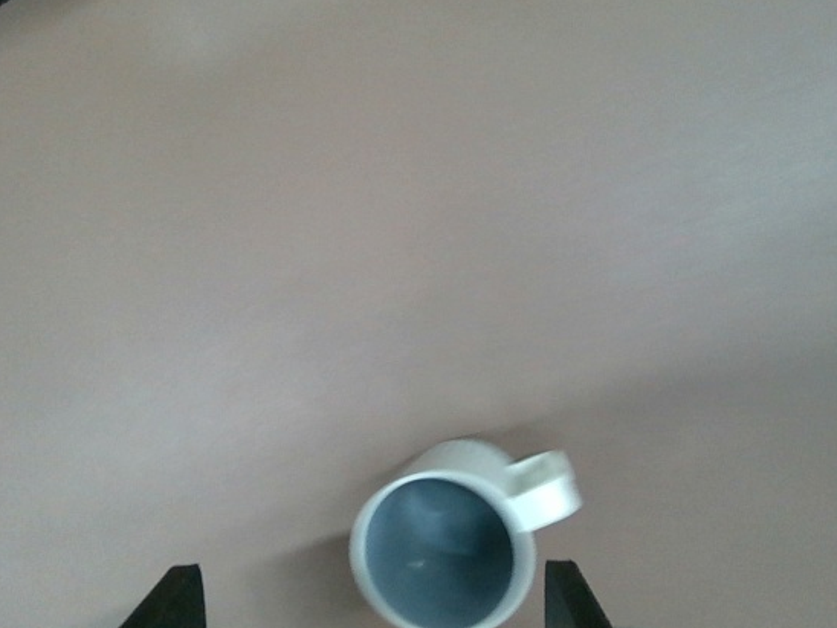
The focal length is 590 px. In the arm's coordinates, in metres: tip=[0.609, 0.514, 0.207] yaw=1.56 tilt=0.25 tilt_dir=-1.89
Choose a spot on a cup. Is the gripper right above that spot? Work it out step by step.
Cup: at (443, 549)
Spot straight below the gripper: (455, 465)
Gap right in the image ≈ -0.011 m
Gap up in the image ≈ -0.054 m
Image right, in the arm's axes = (cos(yaw), sin(yaw)) = (cos(1.56), sin(1.56)) = (0.011, 1.000)
Image up, in the arm's axes = (-sin(yaw), cos(yaw)) = (-1.000, 0.011)
Move = gap right * image right + gap up * image up = -0.011 * (0.011, 1.000) + (-0.054) * (-1.000, 0.011) = (0.054, -0.012) m
Goal = tip + move = (0.609, 0.514) + (0.054, -0.012) = (0.663, 0.502) m
Length of the move = sqrt(0.054^2 + (-0.012)^2) = 0.055 m
Lined up (within 0.02 m)? 0.055 >= 0.02, so no
